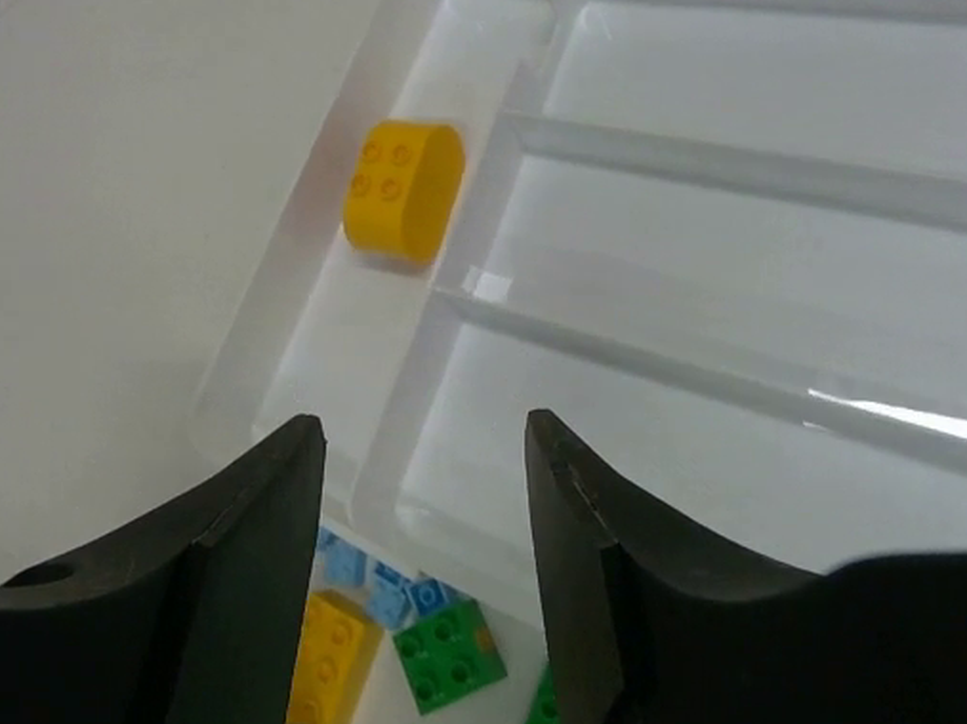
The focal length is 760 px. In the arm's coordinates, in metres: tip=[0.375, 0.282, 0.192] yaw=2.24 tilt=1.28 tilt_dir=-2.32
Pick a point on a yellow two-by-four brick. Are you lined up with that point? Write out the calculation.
Yellow two-by-four brick: pixel (338, 644)
Where the gripper would land if it went straight down: (621, 518)
Offset right in the image: about -0.116 m
Offset up in the image: about -0.045 m
Image right, in the arm's axes = (cos(yaw), sin(yaw)) = (cos(2.24), sin(2.24)) = (-0.620, 0.784)
Image up, in the arm's axes = (-sin(yaw), cos(yaw)) = (-0.784, -0.620)
Move = offset right * image right + offset up * image up = -0.116 * (-0.620, 0.784) + (-0.045) * (-0.784, -0.620) = (0.107, -0.063) m
Target = tip + move = (0.375, 0.282) + (0.107, -0.063) = (0.482, 0.219) m
Distance to move = sqrt(0.107^2 + (-0.063)^2) = 0.124 m
Lined up (within 0.02 m)? 0.124 >= 0.02, so no
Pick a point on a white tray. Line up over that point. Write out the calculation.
White tray: pixel (754, 235)
Where the gripper would land if it went straight down: (621, 518)
Offset right in the image: about 0.062 m
Offset up in the image: about 0.101 m
Image right, in the arm's axes = (cos(yaw), sin(yaw)) = (cos(2.24), sin(2.24)) = (-0.620, 0.784)
Image up, in the arm's axes = (-sin(yaw), cos(yaw)) = (-0.784, -0.620)
Move = offset right * image right + offset up * image up = 0.062 * (-0.620, 0.784) + 0.101 * (-0.784, -0.620) = (-0.118, -0.014) m
Target = tip + move = (0.375, 0.282) + (-0.118, -0.014) = (0.257, 0.268) m
Distance to move = sqrt((-0.118)^2 + (-0.014)^2) = 0.119 m
Lined up to begin with (within 0.02 m)? 0.119 >= 0.02, so no
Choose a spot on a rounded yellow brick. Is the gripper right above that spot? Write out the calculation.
Rounded yellow brick: pixel (411, 162)
Where the gripper would land if it went straight down: (621, 518)
Offset right in the image: about -0.066 m
Offset up in the image: about 0.147 m
Image right, in the arm's axes = (cos(yaw), sin(yaw)) = (cos(2.24), sin(2.24)) = (-0.620, 0.784)
Image up, in the arm's axes = (-sin(yaw), cos(yaw)) = (-0.784, -0.620)
Move = offset right * image right + offset up * image up = -0.066 * (-0.620, 0.784) + 0.147 * (-0.784, -0.620) = (-0.074, -0.143) m
Target = tip + move = (0.375, 0.282) + (-0.074, -0.143) = (0.301, 0.139) m
Distance to move = sqrt((-0.074)^2 + (-0.143)^2) = 0.161 m
Lined up (within 0.02 m)? 0.161 >= 0.02, so no
